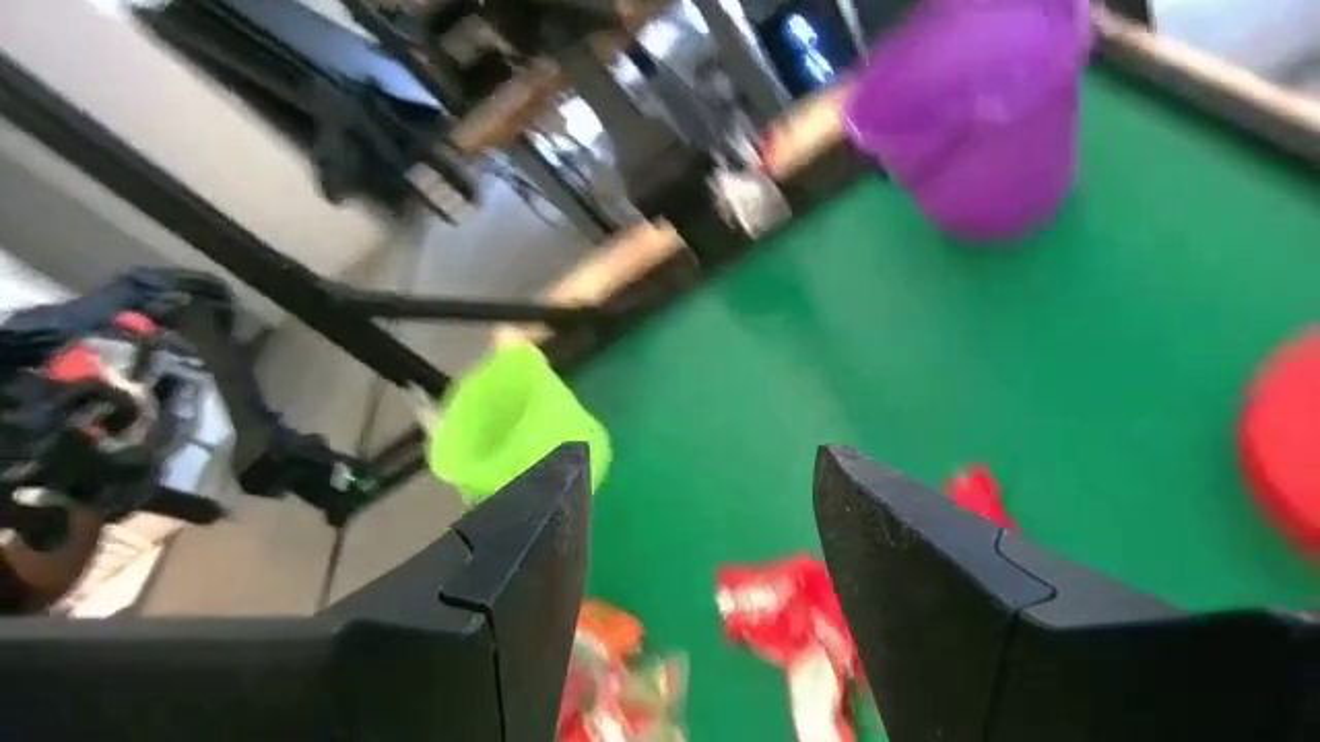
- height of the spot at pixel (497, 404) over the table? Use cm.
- 8.1 centimetres
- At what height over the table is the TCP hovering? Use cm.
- 33.8 centimetres
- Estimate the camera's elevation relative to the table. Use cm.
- 42.1 centimetres
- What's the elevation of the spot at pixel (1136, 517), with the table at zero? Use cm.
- 0.0 centimetres
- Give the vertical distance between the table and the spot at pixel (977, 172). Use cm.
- 9.2 centimetres
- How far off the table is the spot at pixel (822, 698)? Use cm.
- 1.9 centimetres
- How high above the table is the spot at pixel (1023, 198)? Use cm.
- 4.5 centimetres
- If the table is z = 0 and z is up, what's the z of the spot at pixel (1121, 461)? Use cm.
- 0.0 centimetres
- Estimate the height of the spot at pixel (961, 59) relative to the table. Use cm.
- 9.3 centimetres
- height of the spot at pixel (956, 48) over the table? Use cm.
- 10.2 centimetres
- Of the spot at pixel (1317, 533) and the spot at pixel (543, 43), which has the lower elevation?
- the spot at pixel (1317, 533)
